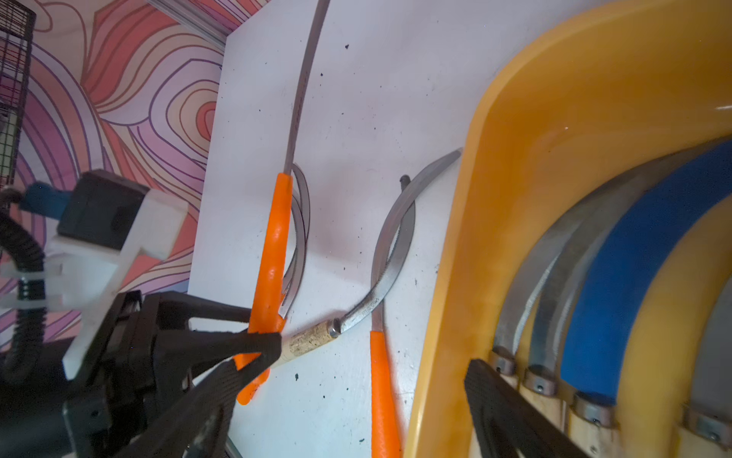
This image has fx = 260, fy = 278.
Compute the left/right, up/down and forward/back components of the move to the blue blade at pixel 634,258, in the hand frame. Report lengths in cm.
right 15.4 / up 1.1 / forward 5.9

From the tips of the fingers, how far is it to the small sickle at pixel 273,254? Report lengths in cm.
12.2

